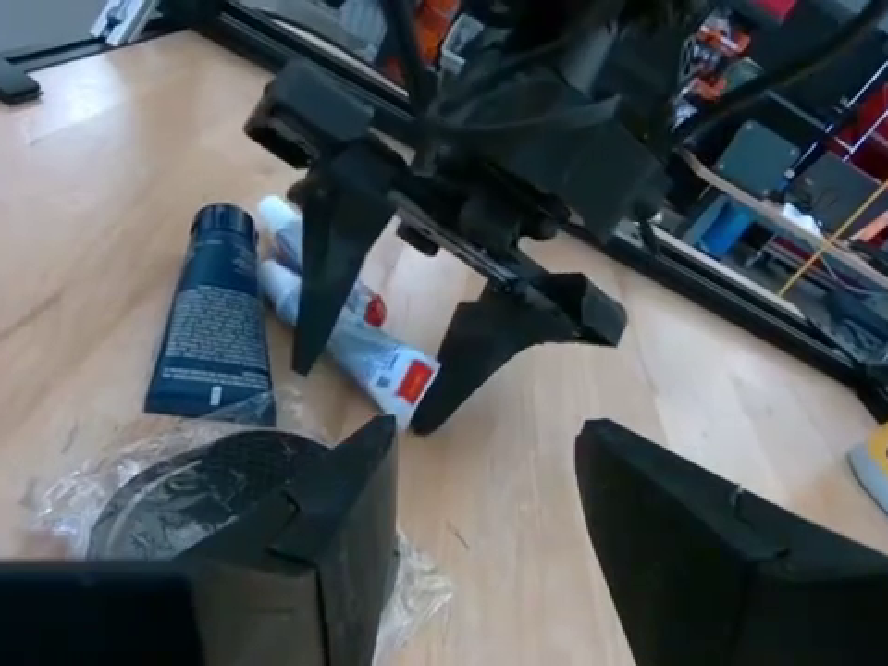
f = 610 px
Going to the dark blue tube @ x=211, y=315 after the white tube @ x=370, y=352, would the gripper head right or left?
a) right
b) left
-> b
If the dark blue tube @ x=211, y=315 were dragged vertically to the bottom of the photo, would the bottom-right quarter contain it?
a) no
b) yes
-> a
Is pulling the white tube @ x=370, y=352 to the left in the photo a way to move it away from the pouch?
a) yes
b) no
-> b
